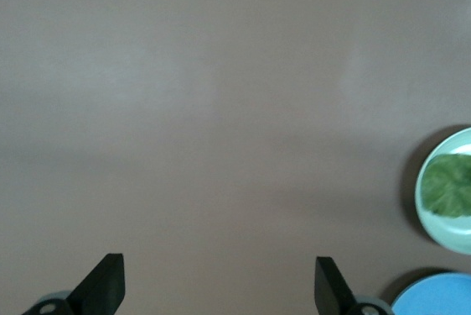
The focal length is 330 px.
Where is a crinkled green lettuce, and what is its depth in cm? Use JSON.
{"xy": [457, 179], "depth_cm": 49.7}
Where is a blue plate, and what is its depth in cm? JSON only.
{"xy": [460, 296], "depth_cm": 52.2}
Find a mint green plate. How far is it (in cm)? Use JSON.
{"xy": [469, 235], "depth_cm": 51.3}
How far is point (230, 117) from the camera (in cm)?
49.8
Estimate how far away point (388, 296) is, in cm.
53.1
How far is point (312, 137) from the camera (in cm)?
50.1
